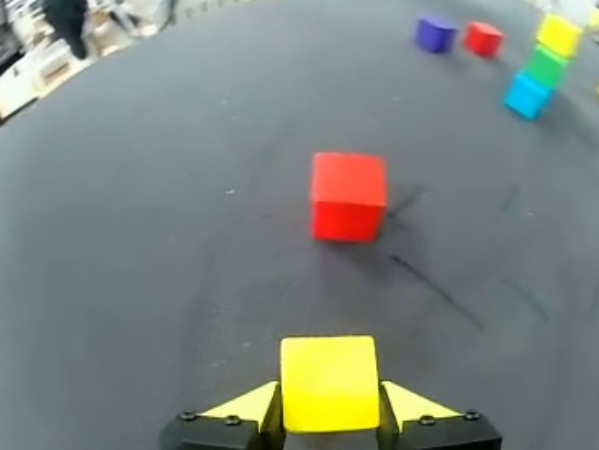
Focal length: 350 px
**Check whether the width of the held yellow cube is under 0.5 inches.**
no

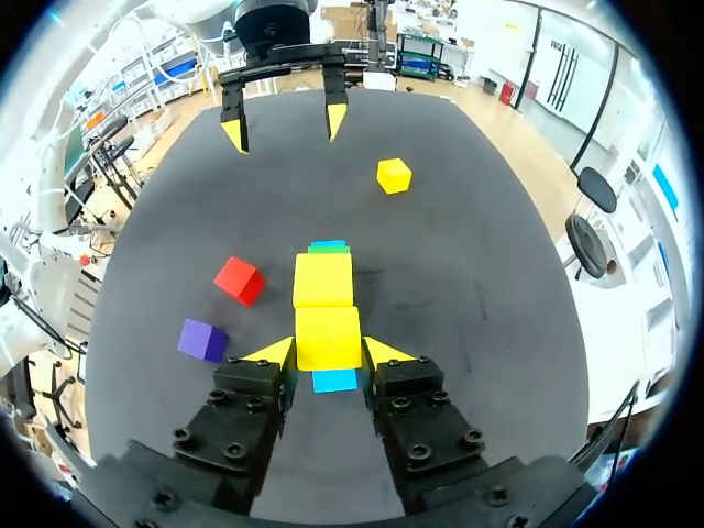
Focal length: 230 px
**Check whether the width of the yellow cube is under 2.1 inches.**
yes

